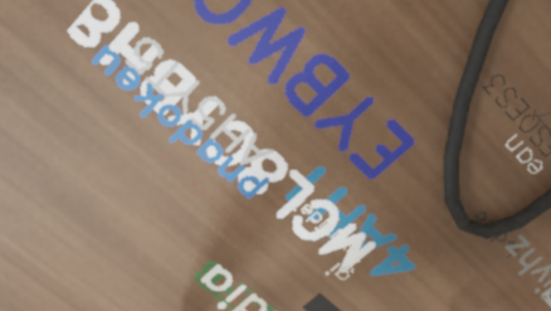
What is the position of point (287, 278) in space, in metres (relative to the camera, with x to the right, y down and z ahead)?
(0.003, 0.031, 0.155)

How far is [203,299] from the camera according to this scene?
0.158m

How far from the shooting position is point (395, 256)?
0.152 metres

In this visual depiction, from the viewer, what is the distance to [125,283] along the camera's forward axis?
0.157 m

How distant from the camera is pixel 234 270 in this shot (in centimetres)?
15.4

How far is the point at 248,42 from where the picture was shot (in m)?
0.132

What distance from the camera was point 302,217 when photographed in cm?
14.8

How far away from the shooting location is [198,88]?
0.448 feet

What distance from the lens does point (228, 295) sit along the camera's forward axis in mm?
157

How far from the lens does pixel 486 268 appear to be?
0.153m

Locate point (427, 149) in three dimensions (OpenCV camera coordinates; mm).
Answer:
(35, -1, 141)
